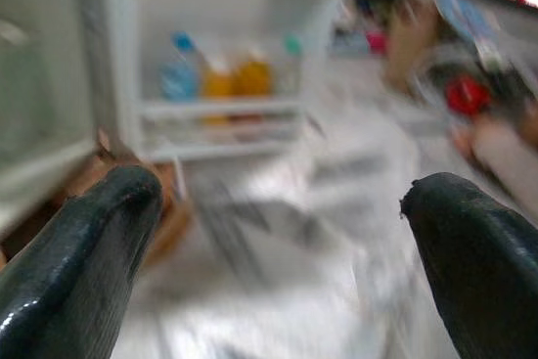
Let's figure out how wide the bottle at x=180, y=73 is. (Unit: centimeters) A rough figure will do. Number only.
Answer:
7
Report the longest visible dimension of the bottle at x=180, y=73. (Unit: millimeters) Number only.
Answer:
126
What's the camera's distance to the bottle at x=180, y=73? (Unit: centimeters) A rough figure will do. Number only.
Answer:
75
